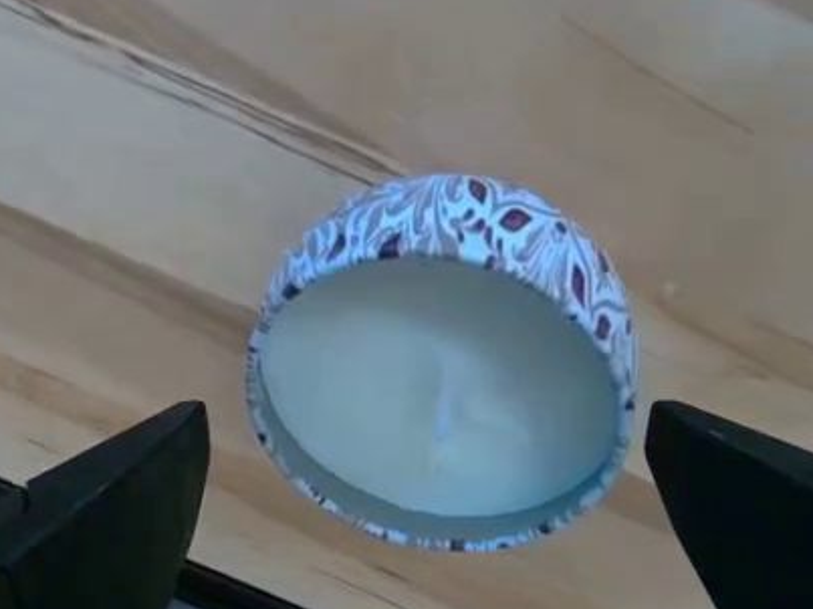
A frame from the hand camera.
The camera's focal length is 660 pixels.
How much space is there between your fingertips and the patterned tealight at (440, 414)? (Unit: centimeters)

roughly 0.2 cm

